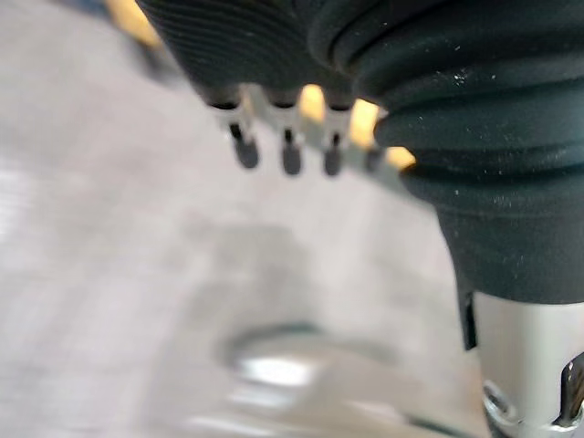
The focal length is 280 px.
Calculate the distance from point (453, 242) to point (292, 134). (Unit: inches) 4.4 inches
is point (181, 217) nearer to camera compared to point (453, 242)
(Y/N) N
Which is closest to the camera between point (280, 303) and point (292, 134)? point (292, 134)
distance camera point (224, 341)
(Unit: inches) 20.4 inches
